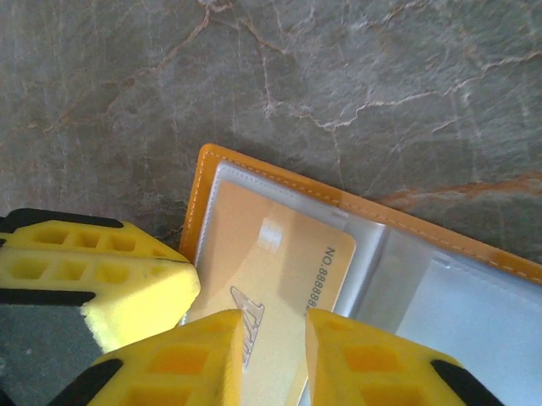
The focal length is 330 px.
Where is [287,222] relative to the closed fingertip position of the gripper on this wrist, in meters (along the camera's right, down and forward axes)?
(0.004, -0.028, 0.015)

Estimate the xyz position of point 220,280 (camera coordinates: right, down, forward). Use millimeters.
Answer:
(-20, 30, 125)

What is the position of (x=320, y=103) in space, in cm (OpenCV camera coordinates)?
(1.6, -3.3, 11.2)

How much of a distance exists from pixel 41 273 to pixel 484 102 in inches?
5.54

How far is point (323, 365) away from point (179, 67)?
0.439 feet

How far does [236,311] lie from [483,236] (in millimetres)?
69

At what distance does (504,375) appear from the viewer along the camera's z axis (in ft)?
0.262

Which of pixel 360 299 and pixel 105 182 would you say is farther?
pixel 105 182

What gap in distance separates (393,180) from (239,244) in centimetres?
5.6

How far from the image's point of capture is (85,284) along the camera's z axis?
100 millimetres

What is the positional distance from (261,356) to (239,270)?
0.031 m

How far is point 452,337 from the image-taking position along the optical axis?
0.086m

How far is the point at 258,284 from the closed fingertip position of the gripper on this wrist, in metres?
0.023

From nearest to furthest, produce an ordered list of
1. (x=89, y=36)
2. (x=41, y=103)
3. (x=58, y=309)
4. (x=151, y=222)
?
(x=58, y=309) < (x=151, y=222) < (x=89, y=36) < (x=41, y=103)

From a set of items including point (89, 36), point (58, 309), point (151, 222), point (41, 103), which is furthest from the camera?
point (41, 103)

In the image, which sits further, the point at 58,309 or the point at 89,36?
the point at 89,36

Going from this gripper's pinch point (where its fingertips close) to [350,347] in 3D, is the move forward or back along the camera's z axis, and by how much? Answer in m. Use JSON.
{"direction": "back", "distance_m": 0.023}

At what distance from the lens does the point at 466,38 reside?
0.089 meters

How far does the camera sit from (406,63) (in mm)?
97

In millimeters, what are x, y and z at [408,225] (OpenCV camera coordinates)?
(39, 7, 96)

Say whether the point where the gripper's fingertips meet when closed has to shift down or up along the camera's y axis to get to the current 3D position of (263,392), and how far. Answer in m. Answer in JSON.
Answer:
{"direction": "down", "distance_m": 0.033}

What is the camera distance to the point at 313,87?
0.113 metres

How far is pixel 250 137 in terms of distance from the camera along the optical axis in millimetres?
128

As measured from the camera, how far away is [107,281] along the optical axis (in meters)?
0.111

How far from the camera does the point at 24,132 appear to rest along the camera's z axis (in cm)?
23.0

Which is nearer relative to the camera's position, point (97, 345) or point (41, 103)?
point (97, 345)
